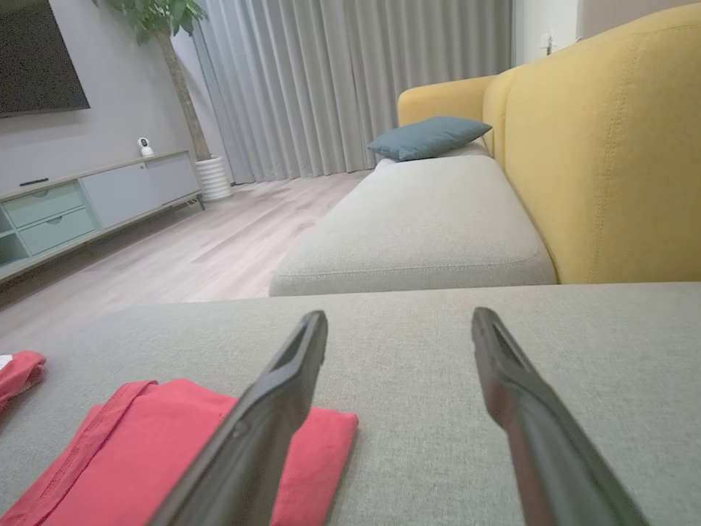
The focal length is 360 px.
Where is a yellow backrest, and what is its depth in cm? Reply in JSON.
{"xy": [672, 119], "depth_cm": 43.4}
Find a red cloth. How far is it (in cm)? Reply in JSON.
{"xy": [106, 483], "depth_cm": 22.6}
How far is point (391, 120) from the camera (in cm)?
355.1
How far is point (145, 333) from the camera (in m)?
0.485
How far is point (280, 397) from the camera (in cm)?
7.8
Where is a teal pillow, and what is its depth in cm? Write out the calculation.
Position in the image: (434, 136)
Endpoints: (379, 153), (481, 122)
Size in the image = sqrt((481 - 379)^2 + (153 - 122)^2) = 107 px
Real size: about 50.4 cm
Depth = focal length * real size / size in the image = 360 * 50.4 / 107 = 169.6 cm
